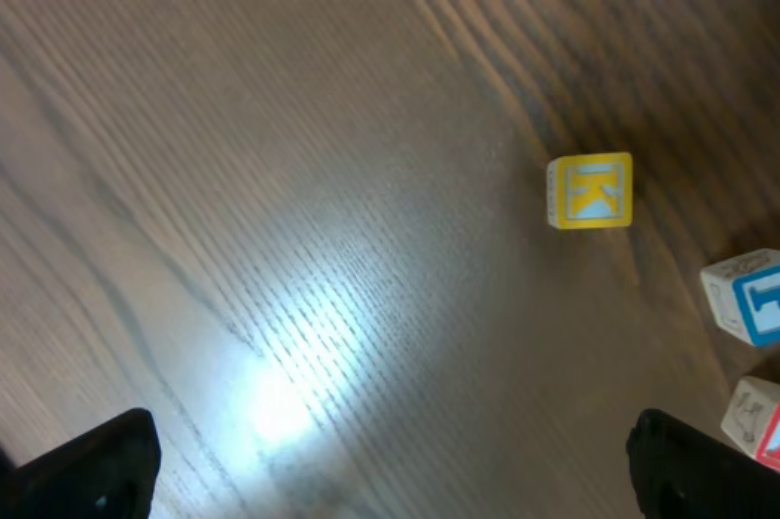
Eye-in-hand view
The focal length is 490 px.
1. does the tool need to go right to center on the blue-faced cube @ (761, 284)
yes
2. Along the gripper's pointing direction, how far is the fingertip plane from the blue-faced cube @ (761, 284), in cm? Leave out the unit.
9.9
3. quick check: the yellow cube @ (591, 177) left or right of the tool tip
right
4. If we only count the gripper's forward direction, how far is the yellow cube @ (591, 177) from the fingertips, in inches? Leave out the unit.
4.9
